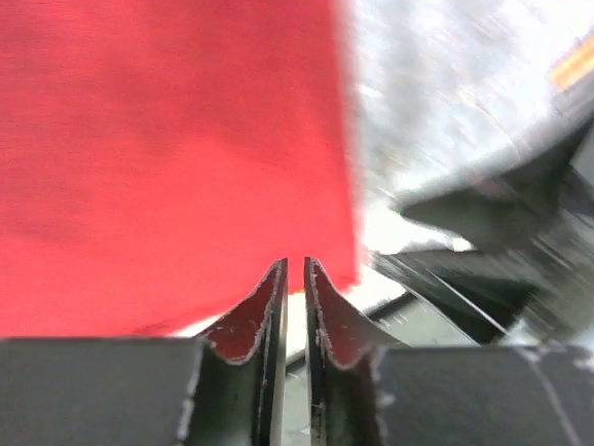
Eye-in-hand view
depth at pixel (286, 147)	22.9 centimeters
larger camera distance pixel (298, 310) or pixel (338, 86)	pixel (298, 310)
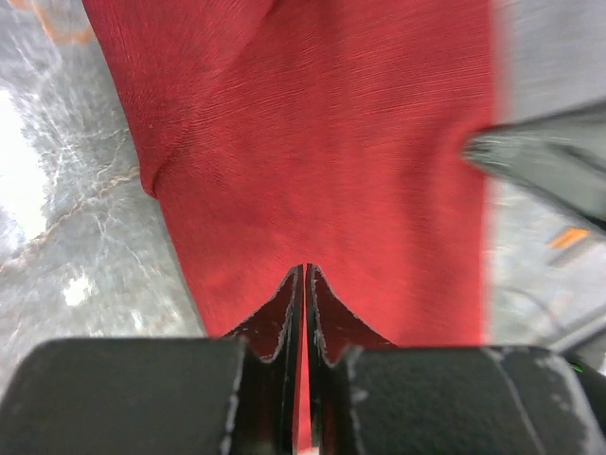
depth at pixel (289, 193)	17.5 centimeters
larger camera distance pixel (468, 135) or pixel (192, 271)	pixel (468, 135)
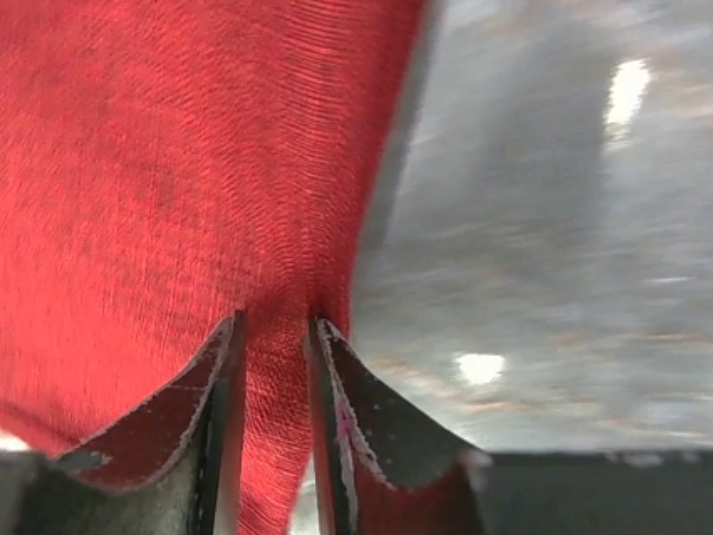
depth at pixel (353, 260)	14.4 centimeters
